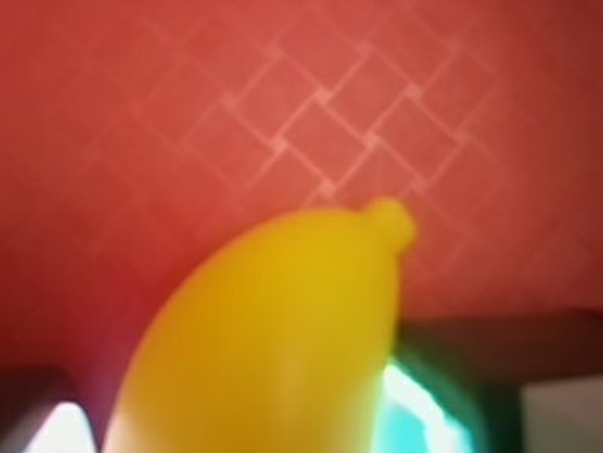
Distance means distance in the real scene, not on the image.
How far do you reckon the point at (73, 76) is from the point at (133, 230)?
2.2 cm
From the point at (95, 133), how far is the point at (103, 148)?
0.2 cm
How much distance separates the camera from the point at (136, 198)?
6.8 cm
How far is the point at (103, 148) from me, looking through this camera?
6.7 cm
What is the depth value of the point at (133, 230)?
6.8 cm
